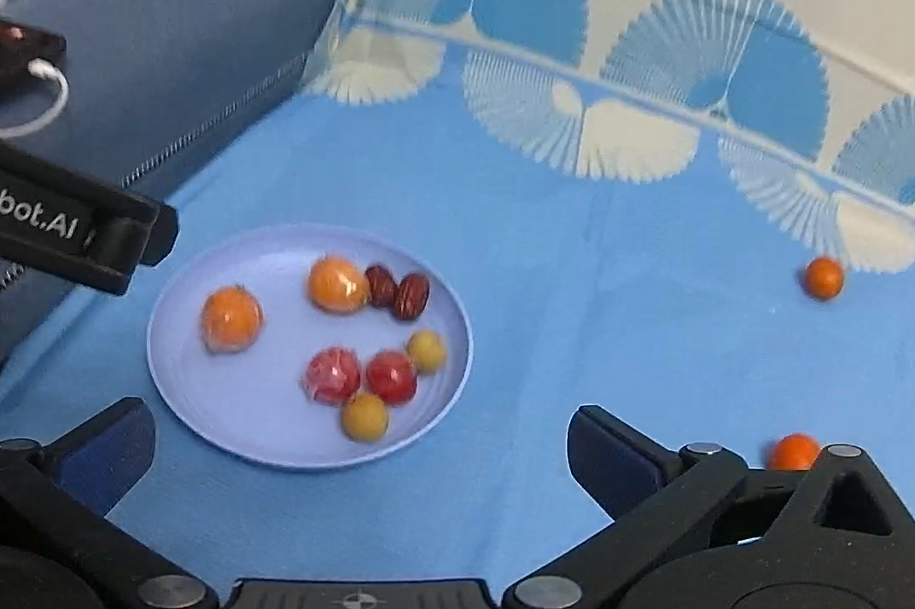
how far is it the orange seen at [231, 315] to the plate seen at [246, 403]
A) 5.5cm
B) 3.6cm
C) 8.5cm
A
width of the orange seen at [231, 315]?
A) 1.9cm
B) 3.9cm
B
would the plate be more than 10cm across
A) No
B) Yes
B
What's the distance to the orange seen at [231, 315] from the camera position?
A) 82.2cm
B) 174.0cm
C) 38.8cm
C
